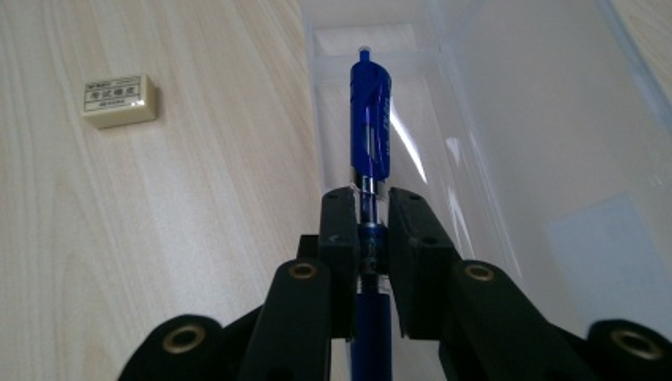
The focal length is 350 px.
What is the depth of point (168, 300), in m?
0.15
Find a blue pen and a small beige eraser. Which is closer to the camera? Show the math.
Blue pen: pixel (370, 76), depth ≈ 10.0 cm
Small beige eraser: pixel (119, 99), depth ≈ 17.5 cm
Depths: 10.0 < 17.5
Closer to the camera: blue pen
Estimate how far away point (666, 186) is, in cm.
9.3
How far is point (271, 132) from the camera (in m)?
0.18
